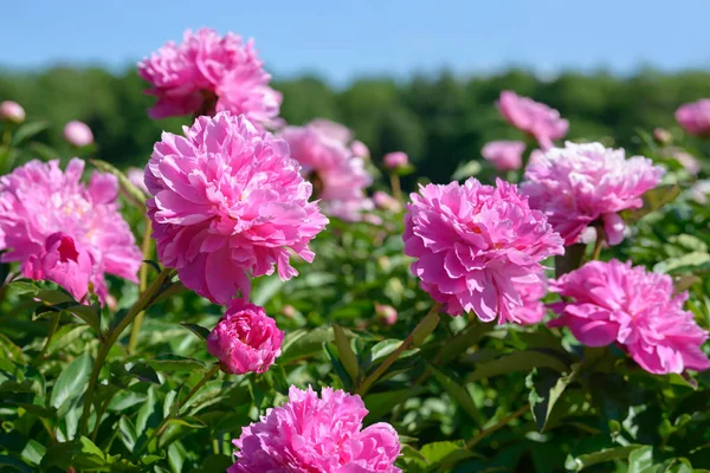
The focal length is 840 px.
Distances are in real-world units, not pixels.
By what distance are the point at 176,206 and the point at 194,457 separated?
18.8 inches

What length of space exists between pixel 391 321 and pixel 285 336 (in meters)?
0.48

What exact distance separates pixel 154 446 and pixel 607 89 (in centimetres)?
4129

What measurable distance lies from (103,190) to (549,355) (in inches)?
28.2

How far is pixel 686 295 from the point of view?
3.82 ft

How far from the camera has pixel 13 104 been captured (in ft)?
7.90

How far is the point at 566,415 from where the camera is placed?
1.25m

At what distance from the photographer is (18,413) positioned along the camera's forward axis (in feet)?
3.72

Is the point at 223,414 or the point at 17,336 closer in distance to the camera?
the point at 223,414

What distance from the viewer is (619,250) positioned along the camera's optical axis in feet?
5.80

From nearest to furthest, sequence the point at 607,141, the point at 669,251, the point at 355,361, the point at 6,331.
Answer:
the point at 355,361 → the point at 6,331 → the point at 669,251 → the point at 607,141

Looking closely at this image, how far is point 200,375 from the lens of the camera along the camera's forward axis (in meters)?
1.15

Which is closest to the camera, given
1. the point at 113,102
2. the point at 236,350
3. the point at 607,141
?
the point at 236,350

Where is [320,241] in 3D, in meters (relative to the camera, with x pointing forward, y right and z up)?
(2.51, -0.10, -0.02)

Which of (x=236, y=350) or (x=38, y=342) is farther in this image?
(x=38, y=342)

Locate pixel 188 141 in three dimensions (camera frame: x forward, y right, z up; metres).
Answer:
(0.86, -0.17, 0.10)

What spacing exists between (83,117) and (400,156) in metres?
35.0

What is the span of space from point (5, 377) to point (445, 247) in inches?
22.7

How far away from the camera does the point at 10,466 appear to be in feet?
3.41

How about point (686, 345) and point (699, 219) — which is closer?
point (686, 345)

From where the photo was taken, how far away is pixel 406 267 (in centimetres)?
196

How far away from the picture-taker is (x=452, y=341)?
4.16ft

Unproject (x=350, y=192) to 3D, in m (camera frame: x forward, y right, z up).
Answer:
(2.13, -0.01, 0.11)
